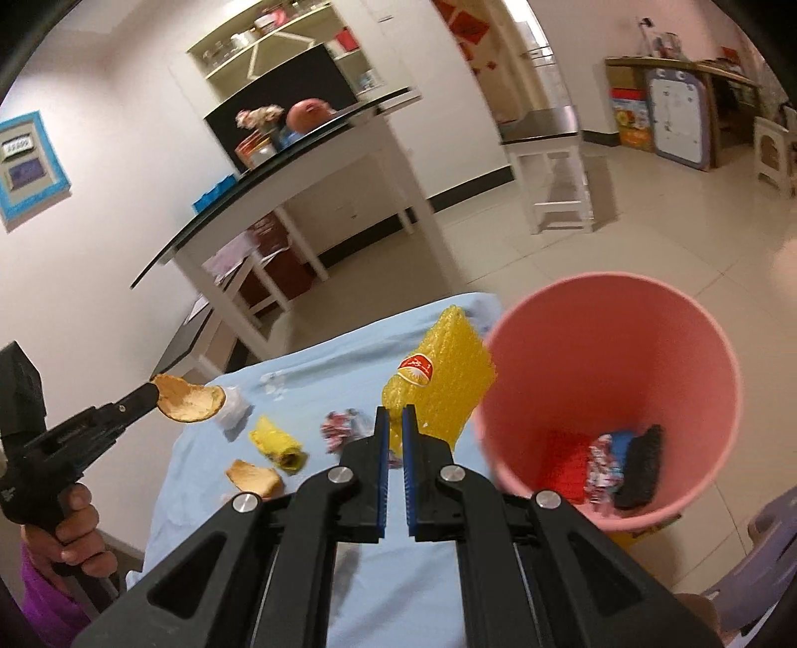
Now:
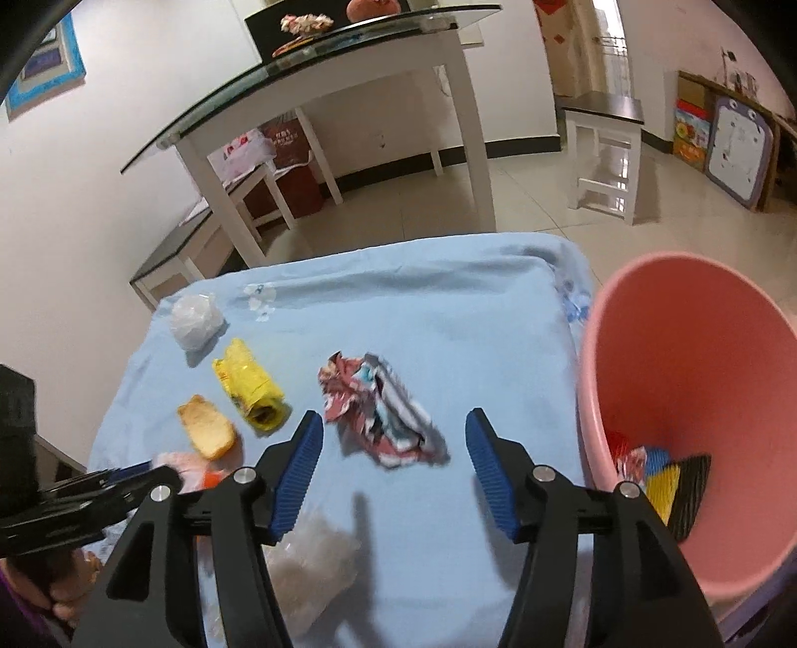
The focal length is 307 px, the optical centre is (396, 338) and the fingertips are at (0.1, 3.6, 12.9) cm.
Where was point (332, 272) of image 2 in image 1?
[322, 357]
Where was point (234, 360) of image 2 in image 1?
[264, 429]
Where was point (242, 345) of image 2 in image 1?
[268, 418]
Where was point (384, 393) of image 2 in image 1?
[361, 429]
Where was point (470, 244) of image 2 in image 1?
[411, 319]
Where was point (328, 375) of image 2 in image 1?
[326, 426]
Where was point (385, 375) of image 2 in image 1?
[361, 418]
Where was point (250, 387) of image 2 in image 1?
[279, 444]
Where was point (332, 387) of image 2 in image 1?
[330, 433]
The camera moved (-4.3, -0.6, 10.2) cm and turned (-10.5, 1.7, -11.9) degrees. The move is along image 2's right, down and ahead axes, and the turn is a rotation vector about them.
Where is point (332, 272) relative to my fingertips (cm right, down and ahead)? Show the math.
In image 1: (322, 357)
Lens distortion: too large to triangulate
Depth ≈ 26.9 cm
Right of the camera ≈ -5.8 cm
Down from the camera ≈ -5.9 cm
Offset = (right, down, depth) - fingertips = (-5.8, -5.9, 26.9) - (0.1, 3.6, 12.9) = (-5.9, -9.5, 14.0) cm
Between the fingers? no
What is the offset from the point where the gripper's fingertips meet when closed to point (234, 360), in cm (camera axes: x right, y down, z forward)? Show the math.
In image 1: (264, 429)
Lens distortion: too large to triangulate
Depth ≈ 21.6 cm
Right of the camera ≈ -12.7 cm
Down from the camera ≈ 1.7 cm
Offset = (right, down, depth) - fingertips = (-12.7, 1.7, 21.6) - (0.1, 3.6, 12.9) = (-12.8, -1.9, 8.7) cm
Between the fingers? no
